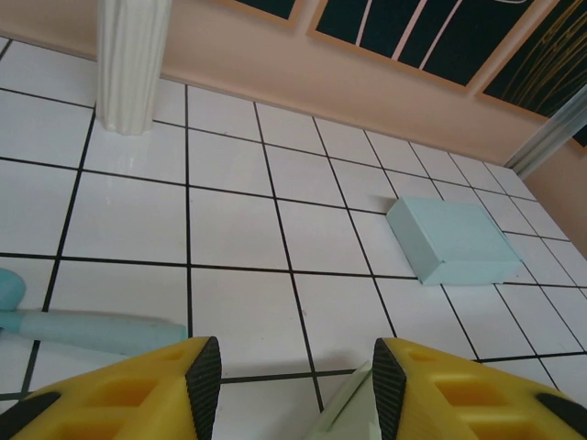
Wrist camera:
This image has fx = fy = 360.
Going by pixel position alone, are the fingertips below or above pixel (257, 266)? below
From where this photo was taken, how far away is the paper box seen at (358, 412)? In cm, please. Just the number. 27.4
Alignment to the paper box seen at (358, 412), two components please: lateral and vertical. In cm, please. 4.8 right, 17.9 down
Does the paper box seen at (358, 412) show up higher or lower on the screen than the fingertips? lower
